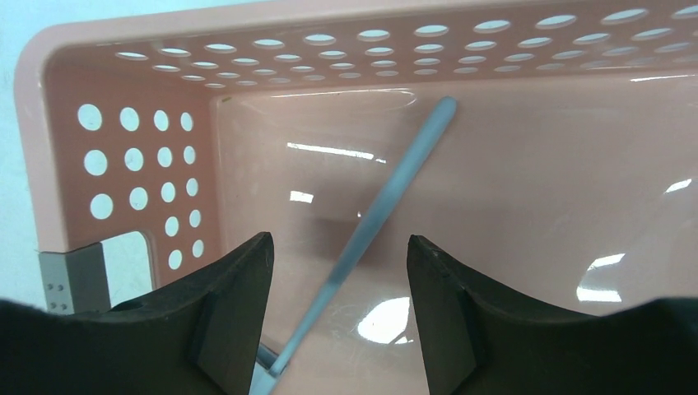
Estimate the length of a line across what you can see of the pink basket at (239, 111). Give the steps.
Actual size ≈ 23.0 cm
Opposite edges: (32, 197), (667, 197)
Apparent size = 667 - 32 = 635 px
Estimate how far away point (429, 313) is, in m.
0.110
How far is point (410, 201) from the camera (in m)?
0.164
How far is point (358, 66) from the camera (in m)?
0.125
